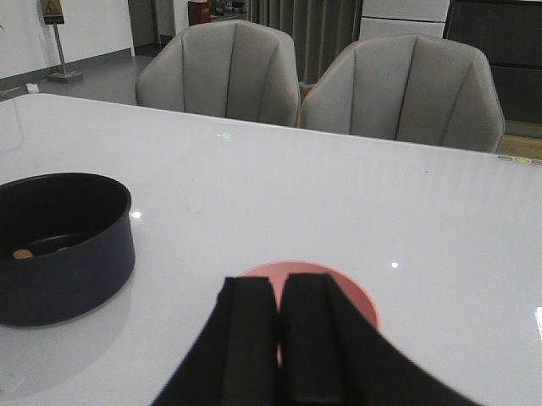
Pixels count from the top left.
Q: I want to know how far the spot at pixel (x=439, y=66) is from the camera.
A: 105.1 cm
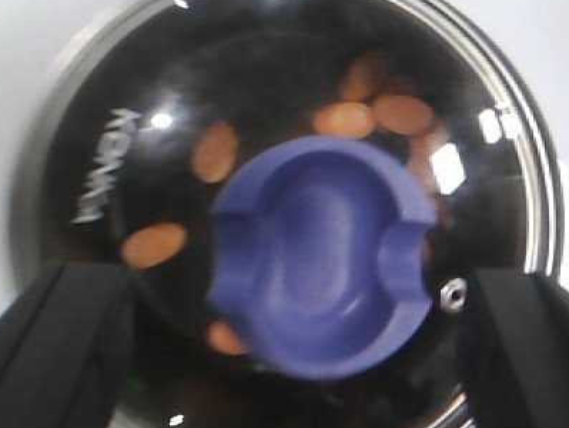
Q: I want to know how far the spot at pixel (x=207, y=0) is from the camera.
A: 22.4 cm
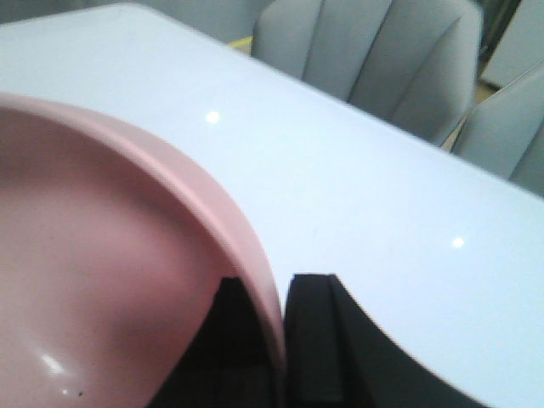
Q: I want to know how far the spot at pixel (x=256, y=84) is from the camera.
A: 69.3 cm
